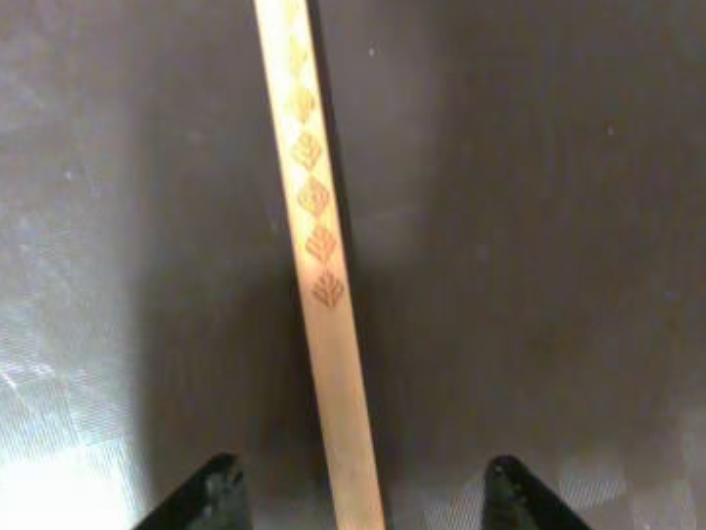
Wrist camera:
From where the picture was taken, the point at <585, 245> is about 11.0cm away.
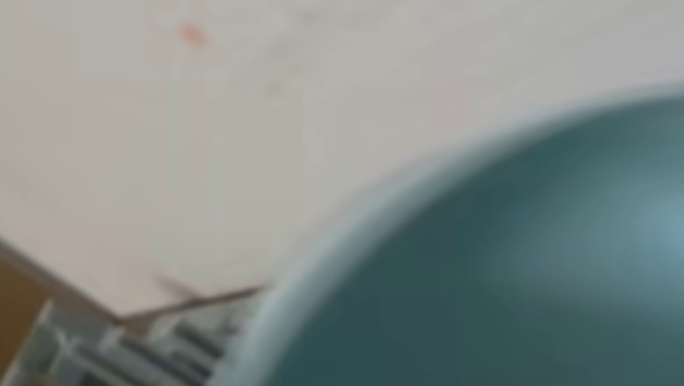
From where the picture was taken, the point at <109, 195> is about 45.5cm away.
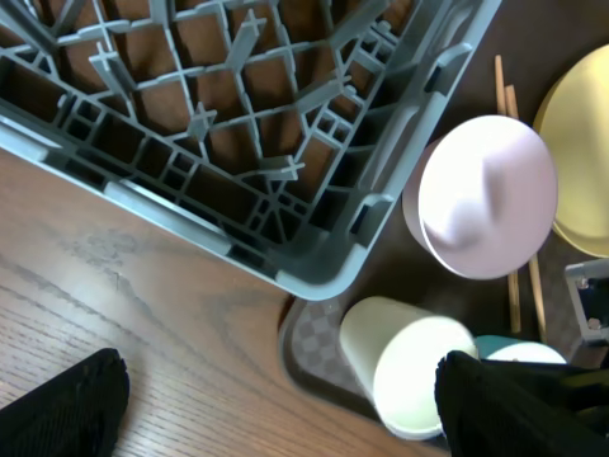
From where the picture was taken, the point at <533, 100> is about 36.3cm away.
